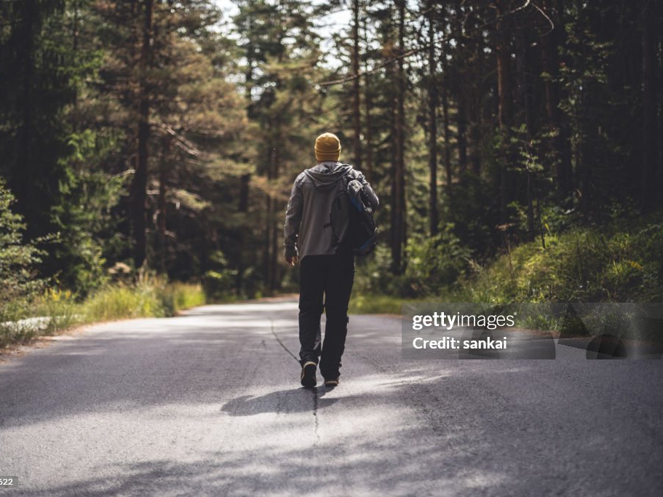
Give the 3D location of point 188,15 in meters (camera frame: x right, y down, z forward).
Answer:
(-5.29, -8.63, 25.84)

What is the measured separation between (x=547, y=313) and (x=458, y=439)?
6.08 metres

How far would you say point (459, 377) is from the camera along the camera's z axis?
6270 millimetres

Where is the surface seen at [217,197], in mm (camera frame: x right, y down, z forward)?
(-7707, -3436, 47034)

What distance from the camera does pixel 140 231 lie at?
25755 mm

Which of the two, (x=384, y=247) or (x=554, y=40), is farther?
(x=384, y=247)

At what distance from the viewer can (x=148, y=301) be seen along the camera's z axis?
20855 millimetres

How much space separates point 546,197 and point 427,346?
875 cm

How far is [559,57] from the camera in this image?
756 inches

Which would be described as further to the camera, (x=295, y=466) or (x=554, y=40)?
(x=554, y=40)

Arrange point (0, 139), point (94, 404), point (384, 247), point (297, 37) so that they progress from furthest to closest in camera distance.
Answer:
point (384, 247), point (297, 37), point (0, 139), point (94, 404)

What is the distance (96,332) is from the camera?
40.0 feet

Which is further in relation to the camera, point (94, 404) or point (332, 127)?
point (332, 127)

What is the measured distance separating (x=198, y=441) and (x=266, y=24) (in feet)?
158

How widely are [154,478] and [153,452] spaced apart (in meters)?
0.50

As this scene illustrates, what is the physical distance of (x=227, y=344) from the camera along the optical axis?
9.95 meters

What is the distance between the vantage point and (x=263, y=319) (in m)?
16.5

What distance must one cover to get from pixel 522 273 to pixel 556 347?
485 centimetres

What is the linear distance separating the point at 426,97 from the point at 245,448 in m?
25.0

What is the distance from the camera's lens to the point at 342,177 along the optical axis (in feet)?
20.6

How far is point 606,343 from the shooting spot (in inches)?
282

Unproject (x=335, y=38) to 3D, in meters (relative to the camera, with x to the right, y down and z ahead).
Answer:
(0.19, -9.05, 30.13)

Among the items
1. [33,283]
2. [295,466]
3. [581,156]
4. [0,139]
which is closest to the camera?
[295,466]
